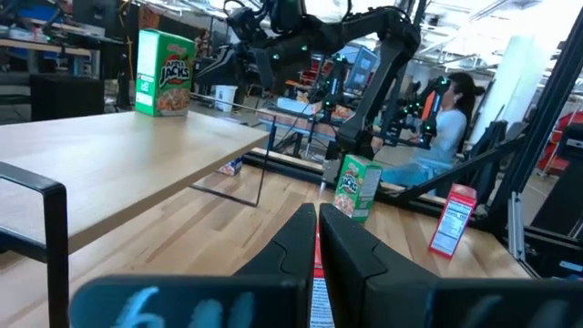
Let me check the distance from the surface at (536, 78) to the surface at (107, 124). Approximately 434.2 centimetres.
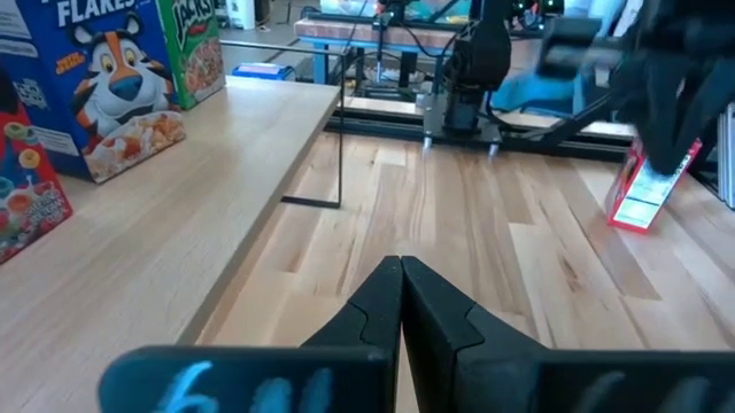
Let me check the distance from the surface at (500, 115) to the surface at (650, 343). Approximately 52.2 centimetres.
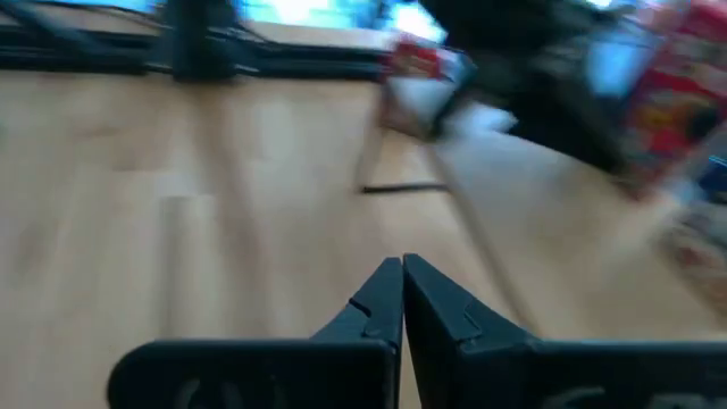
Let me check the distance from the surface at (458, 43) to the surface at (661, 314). Approximately 20.4 centimetres.
